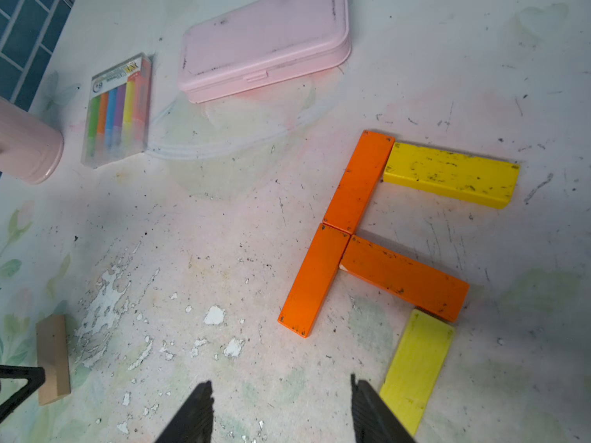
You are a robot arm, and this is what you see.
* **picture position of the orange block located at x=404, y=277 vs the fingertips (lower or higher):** higher
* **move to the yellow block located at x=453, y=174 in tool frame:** right 5 inches, up 2 inches, forward 6 inches
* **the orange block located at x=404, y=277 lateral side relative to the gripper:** right
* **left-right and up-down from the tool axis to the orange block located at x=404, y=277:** right 4 inches, down 1 inch
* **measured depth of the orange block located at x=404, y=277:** 8 inches
